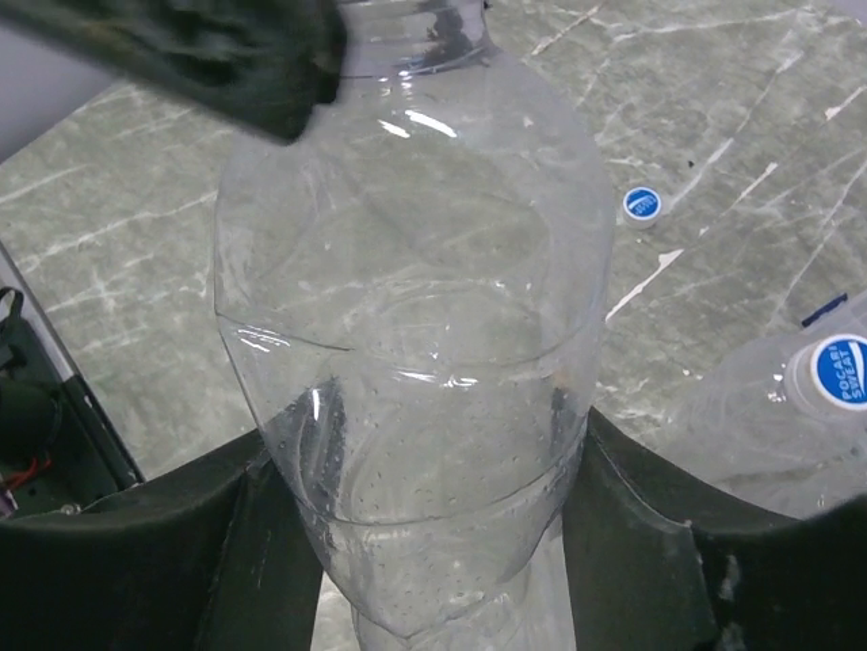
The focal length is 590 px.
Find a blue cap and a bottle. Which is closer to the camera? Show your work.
Blue cap: pixel (850, 358), depth ≈ 22.0 cm
Bottle: pixel (774, 417), depth ≈ 25.4 cm
Comparison: 22.0 < 25.4
Answer: blue cap
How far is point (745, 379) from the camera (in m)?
0.27
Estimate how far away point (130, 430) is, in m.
0.47
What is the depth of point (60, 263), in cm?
52.4
